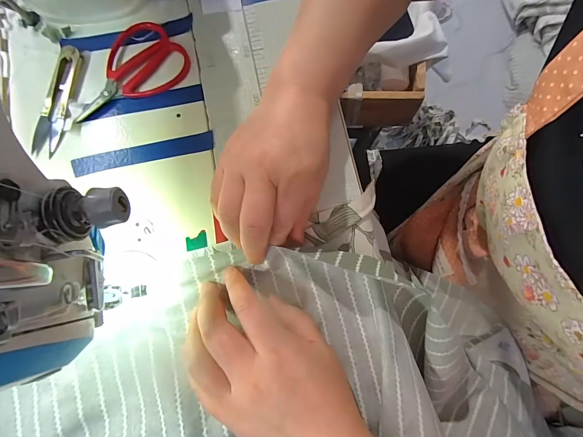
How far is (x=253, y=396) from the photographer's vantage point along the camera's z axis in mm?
181

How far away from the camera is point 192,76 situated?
27.2 centimetres

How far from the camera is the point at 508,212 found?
226 mm

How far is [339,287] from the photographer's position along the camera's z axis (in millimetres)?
237

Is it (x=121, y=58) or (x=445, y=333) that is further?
(x=445, y=333)

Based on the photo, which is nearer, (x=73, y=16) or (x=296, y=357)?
(x=296, y=357)

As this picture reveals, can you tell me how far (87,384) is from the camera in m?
0.226

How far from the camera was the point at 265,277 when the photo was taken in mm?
241

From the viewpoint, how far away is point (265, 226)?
0.639 ft

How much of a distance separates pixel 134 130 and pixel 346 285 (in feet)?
0.758

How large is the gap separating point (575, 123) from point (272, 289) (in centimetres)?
23.7

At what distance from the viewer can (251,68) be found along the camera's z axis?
0.274 meters

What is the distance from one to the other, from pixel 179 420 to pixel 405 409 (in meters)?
0.162

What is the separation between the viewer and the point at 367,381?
0.224 m

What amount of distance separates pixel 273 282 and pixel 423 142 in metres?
0.950

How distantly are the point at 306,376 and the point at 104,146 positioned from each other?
0.254m

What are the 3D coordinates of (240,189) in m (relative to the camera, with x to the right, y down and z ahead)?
(-0.033, -0.019, 0.193)

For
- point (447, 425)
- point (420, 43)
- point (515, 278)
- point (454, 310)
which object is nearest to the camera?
point (515, 278)

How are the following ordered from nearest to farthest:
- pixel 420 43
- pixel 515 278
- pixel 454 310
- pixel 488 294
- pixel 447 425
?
pixel 515 278, pixel 447 425, pixel 488 294, pixel 454 310, pixel 420 43

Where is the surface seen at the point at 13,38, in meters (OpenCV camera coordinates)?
(-0.266, -0.173, 0.282)

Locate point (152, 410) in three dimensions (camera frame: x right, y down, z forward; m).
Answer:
(-0.103, 0.143, 0.218)

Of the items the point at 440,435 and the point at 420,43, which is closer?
the point at 440,435

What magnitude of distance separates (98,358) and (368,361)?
21.0 centimetres
